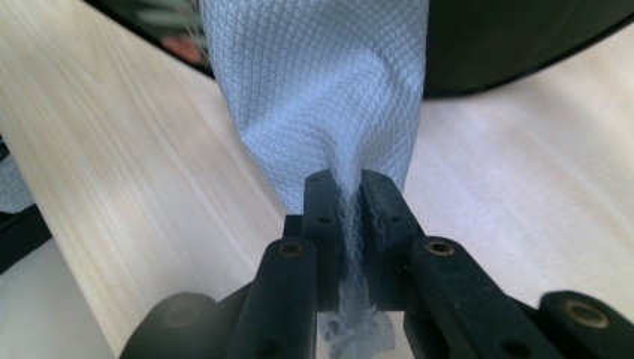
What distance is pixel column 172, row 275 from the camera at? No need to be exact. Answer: Roughly 17cm from the viewpoint.
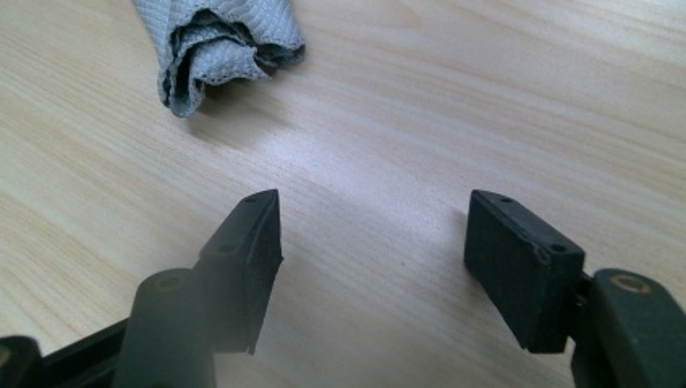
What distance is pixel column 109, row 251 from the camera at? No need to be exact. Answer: Roughly 12cm from the viewpoint.
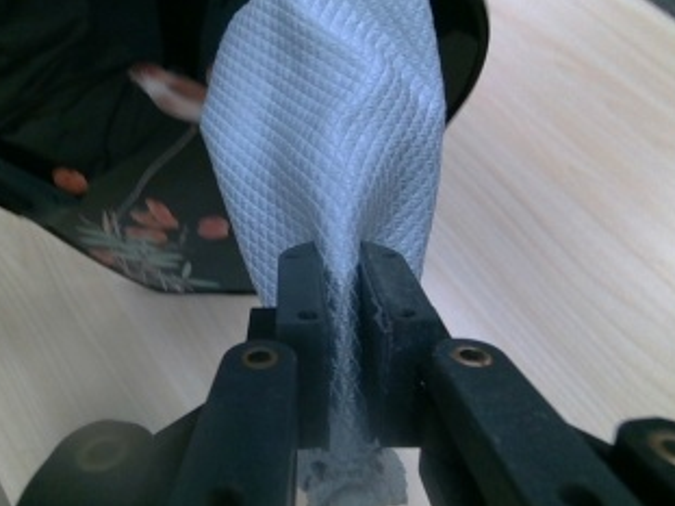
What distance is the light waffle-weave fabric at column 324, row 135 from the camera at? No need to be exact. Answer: Roughly 10cm from the viewpoint.
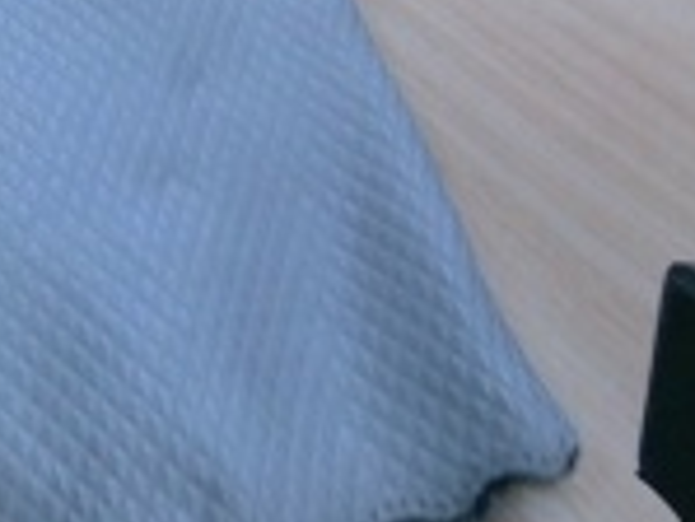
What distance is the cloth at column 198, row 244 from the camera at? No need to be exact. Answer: Roughly 13cm from the viewpoint.
